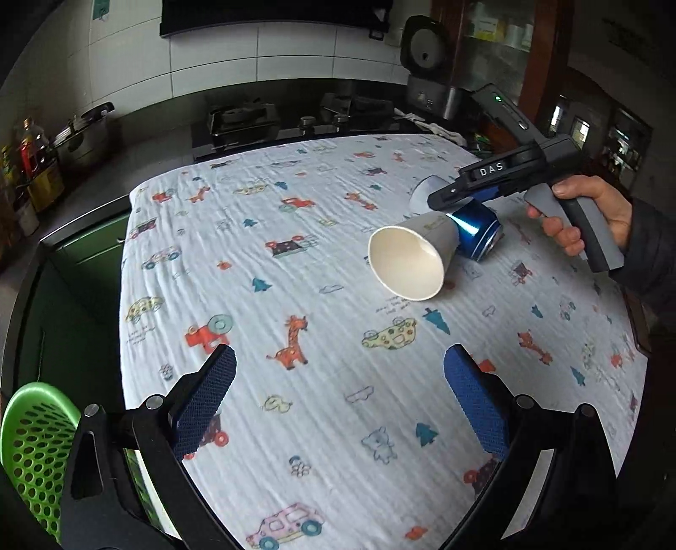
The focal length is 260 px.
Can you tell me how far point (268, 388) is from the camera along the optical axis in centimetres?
17.2

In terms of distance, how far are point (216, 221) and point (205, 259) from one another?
71 mm

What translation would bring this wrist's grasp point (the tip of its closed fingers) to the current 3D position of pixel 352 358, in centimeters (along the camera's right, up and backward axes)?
(0.9, -3.2, -6.5)

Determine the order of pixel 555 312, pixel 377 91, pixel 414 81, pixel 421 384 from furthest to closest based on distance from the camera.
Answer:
pixel 377 91 → pixel 414 81 → pixel 555 312 → pixel 421 384

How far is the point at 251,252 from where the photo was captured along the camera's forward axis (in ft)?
0.874

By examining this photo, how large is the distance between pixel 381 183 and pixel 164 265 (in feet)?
1.086

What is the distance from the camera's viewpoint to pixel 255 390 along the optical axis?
0.556ft

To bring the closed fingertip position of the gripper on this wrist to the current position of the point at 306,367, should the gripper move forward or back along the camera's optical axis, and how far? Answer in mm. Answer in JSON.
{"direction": "forward", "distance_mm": 57}

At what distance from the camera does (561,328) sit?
22.4 centimetres

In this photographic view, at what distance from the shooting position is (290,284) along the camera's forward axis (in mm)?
242

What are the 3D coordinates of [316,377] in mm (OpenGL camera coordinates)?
(-18, -77, -182)

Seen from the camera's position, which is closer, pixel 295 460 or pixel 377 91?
pixel 295 460

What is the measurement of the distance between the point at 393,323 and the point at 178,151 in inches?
25.89

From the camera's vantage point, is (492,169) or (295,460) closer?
(295,460)

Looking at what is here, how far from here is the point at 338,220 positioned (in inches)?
12.42

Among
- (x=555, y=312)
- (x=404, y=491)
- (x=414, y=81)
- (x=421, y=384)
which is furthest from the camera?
(x=414, y=81)

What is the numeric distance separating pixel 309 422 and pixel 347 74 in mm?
1226

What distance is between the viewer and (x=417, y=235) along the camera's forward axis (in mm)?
199

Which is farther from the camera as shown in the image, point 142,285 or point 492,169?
point 142,285

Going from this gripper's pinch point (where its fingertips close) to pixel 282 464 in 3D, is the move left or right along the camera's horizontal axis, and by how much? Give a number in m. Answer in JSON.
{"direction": "left", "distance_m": 0.038}

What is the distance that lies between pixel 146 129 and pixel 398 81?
1.145 m

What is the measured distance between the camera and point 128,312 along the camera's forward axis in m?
0.196

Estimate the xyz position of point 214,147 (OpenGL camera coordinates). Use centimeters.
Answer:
(-30.0, 30.0, -51.9)

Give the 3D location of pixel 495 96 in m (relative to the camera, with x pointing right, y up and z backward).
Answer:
(0.148, 0.169, -0.173)

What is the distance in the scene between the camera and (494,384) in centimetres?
7.5

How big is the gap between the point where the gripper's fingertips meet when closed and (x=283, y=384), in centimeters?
7.7

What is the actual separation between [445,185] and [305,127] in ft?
1.629
